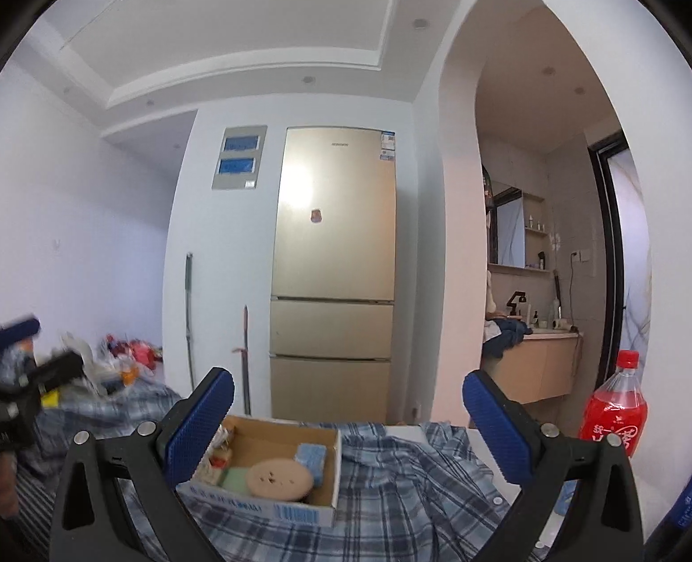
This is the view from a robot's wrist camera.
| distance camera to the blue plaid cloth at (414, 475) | 0.31 m. |
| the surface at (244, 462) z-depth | 0.32 m. |
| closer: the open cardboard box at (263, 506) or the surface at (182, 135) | The open cardboard box at (263, 506). |
